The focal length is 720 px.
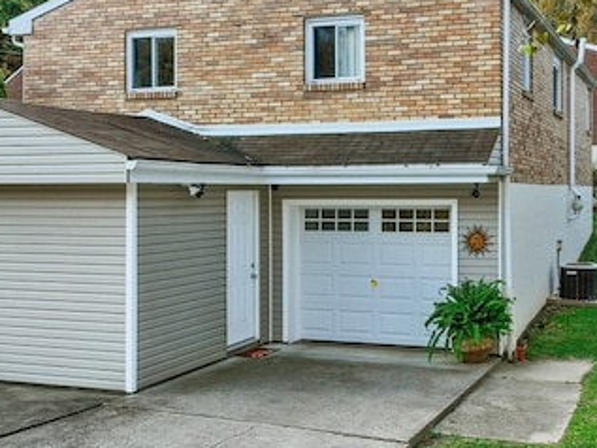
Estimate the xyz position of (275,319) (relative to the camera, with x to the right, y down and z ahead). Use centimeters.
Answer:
(-31, 144, 1128)

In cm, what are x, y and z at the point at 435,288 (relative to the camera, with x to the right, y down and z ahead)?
(199, 93, 1031)

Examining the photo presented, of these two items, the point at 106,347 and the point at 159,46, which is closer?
the point at 106,347

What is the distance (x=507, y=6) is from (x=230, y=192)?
15.4 feet

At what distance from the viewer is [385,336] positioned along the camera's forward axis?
10.8 metres

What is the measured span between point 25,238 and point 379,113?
4963mm

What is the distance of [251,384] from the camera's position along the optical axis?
8876 mm

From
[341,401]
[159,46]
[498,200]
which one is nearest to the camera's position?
[341,401]

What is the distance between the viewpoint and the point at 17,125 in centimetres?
881

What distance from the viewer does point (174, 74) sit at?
11986 millimetres

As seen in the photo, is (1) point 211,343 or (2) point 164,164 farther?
(1) point 211,343

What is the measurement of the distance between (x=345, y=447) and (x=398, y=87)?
5593mm

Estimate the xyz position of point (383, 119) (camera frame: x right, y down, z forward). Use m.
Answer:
(1.25, -1.54, 10.47)

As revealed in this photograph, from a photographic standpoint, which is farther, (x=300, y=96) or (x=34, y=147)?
(x=300, y=96)

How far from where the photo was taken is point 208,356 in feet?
32.9

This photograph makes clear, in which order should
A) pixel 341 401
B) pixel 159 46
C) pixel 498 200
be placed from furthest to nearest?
pixel 159 46, pixel 498 200, pixel 341 401

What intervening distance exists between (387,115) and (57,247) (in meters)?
4.72

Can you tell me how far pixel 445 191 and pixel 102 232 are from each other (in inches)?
177

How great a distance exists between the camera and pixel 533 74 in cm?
1173

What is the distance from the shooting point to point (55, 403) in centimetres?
847

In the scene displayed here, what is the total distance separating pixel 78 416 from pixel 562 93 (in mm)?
11547

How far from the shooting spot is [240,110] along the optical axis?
37.5 feet

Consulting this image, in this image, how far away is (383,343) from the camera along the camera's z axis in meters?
10.8
